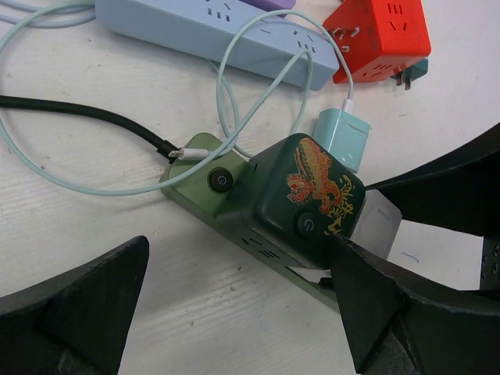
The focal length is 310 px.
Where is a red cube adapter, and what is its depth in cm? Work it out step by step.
Position in the image: (380, 37)
Endpoints: (339, 45), (426, 26)
Span in the image = sqrt((426 - 339)^2 + (45 - 26)^2) = 89 px
Actual span: about 7.1 cm
Distance = focal length * actual span / span in the image = 310 * 7.1 / 89 = 24.7 cm
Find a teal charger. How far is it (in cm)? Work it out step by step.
Position in the image: (341, 133)
Endpoints: (315, 130), (364, 146)
Span in the image = sqrt((364 - 315)^2 + (146 - 130)^2) = 52 px
Actual span: about 4.2 cm
Distance = focal length * actual span / span in the image = 310 * 4.2 / 52 = 25.0 cm
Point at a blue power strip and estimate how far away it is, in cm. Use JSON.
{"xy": [200, 27], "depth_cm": 19.2}
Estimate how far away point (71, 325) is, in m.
0.08
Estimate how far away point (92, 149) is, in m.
0.20
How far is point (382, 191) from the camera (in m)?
0.18
